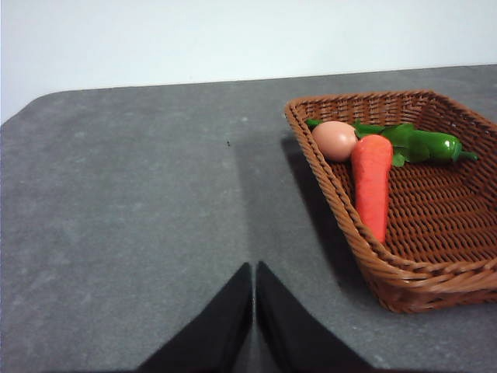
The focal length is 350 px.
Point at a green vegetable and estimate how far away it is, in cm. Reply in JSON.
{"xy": [415, 144], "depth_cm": 37.5}
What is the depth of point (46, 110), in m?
0.607
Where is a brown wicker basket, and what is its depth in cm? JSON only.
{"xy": [404, 273], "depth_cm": 19.0}
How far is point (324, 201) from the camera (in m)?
0.360
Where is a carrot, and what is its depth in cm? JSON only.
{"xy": [373, 183], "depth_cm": 30.8}
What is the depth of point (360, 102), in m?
0.441
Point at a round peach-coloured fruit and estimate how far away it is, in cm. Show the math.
Location: (335, 141)
Edge pixels: (328, 121), (346, 158)
Size in the image = √((346 - 328)² + (158 - 121)²) = 41 px
Physical size ≈ 4.7 cm
Distance from the camera = focal length × physical size / size in the image = 350 × 4.7 / 41 = 40.1 cm
